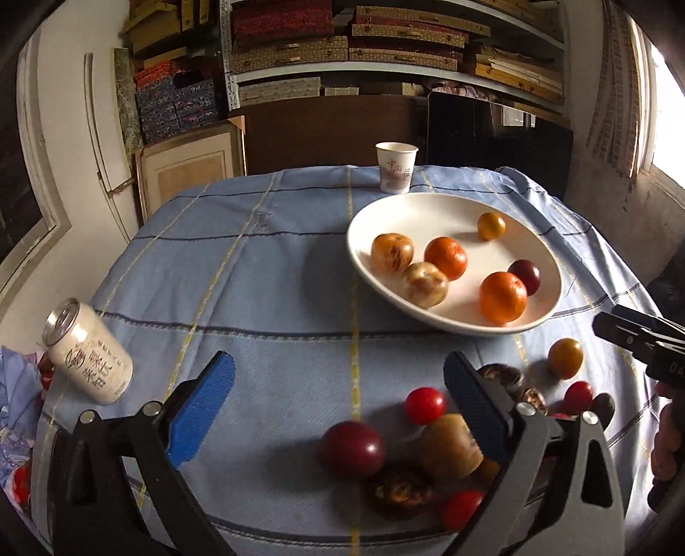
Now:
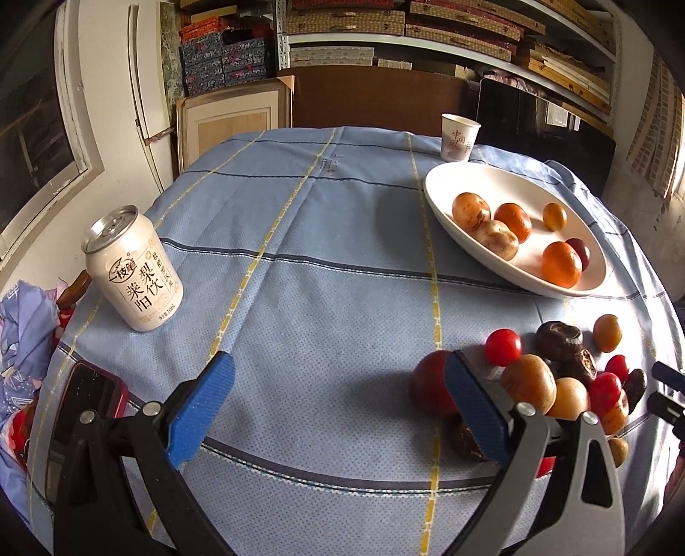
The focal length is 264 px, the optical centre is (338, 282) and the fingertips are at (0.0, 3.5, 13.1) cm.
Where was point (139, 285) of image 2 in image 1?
[91, 369]
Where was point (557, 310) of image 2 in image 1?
[501, 346]
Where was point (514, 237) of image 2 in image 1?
[442, 278]
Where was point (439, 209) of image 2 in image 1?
[357, 262]
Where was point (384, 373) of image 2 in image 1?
[300, 440]
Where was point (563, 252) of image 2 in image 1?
[501, 285]
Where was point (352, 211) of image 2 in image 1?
[280, 271]
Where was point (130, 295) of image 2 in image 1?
[86, 378]
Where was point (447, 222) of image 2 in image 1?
[365, 276]
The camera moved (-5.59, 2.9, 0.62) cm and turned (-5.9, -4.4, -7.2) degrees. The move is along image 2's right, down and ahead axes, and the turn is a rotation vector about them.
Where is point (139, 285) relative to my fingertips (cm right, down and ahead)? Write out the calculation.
In image 1: (91, 369)
Lens distortion: too large to triangulate
Depth by eye: about 14.8 cm
Right of the camera: about -14.1 cm
Down from the camera: about 0.2 cm
From the fingertips = (right, down, depth) - fingertips = (-14.1, 0.2, 14.8) - (0.0, 3.5, 13.1) = (-14.1, -3.3, 1.7) cm
Would closing now pinch that exact spot? no
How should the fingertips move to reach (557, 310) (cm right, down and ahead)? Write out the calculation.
In image 1: (501, 346)
Lens distortion: too large to triangulate
Depth by eye: about 19.2 cm
Right of the camera: about 21.5 cm
Down from the camera: about 2.8 cm
From the fingertips = (right, down, depth) - fingertips = (21.5, 2.8, 19.2) - (0.0, 3.5, 13.1) = (21.5, -0.7, 6.1) cm
Would closing now pinch that exact spot? no
